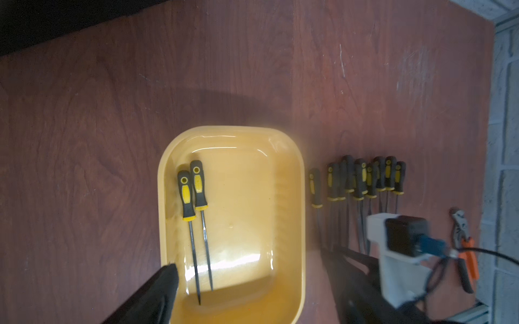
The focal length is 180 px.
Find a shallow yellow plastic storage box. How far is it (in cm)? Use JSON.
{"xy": [251, 159], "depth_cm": 27.3}
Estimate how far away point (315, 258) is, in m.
0.317
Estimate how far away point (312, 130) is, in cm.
30.6
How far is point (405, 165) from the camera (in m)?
0.383
